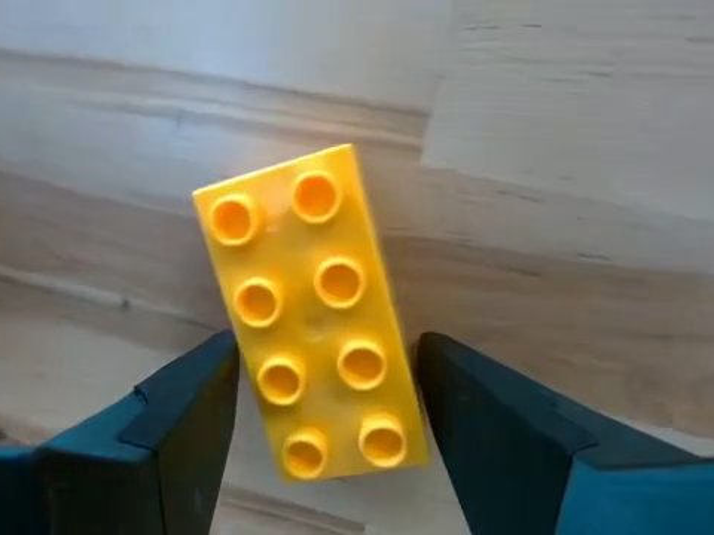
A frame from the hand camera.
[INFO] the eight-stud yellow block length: 6.1 cm
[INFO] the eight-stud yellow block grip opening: 3.0 cm
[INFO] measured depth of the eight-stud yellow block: 8.8 cm
